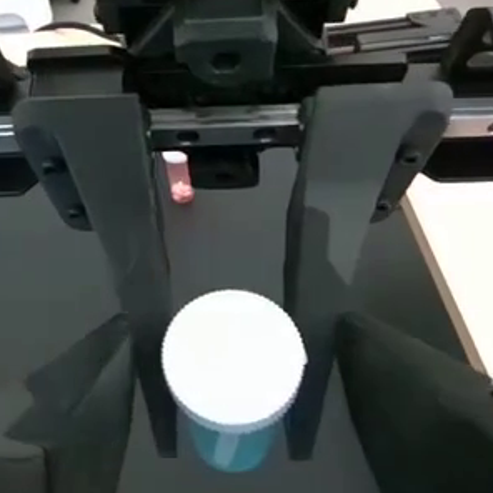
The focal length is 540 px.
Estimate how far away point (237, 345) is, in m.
0.103
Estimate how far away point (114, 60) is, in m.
0.128
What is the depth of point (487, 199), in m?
0.307
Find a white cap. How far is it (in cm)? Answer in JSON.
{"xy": [235, 357], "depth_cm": 10.2}
